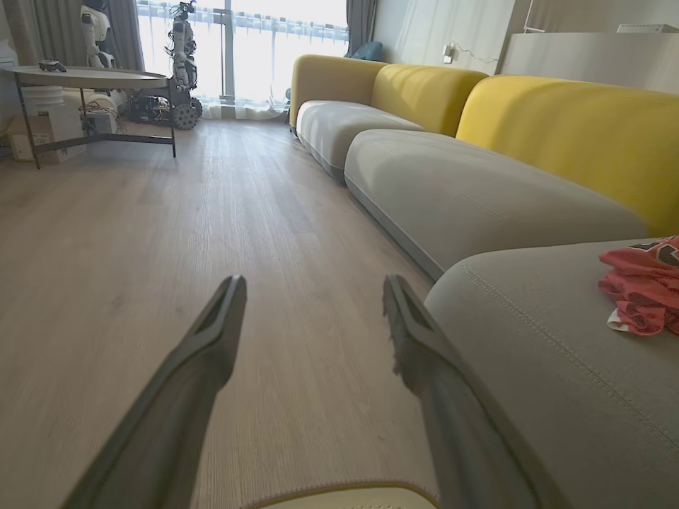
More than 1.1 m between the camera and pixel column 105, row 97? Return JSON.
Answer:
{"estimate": true}
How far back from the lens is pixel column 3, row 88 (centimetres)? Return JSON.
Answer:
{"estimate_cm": 152}
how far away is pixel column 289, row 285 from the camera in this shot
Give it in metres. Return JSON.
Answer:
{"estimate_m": 1.06}
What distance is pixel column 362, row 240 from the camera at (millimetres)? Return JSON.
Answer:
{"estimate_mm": 1371}
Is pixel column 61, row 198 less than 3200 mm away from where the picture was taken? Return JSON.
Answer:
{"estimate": true}
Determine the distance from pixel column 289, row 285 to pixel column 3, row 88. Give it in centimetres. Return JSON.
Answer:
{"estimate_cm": 179}
